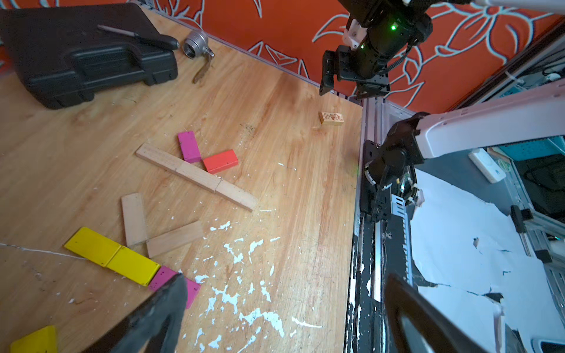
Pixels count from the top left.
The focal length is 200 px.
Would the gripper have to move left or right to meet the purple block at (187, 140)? left
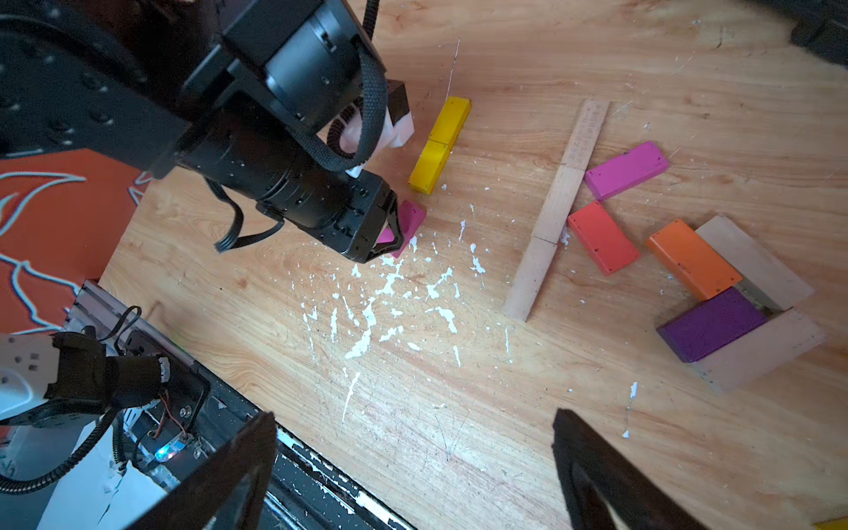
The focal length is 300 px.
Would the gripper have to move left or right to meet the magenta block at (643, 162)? right
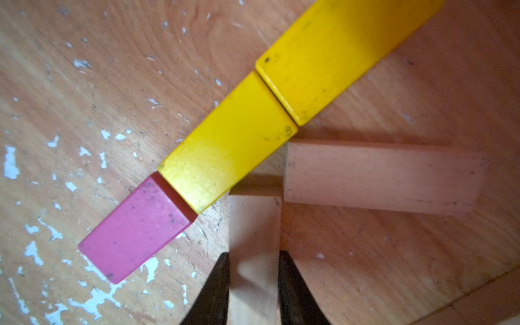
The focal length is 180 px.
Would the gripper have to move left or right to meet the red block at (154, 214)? left
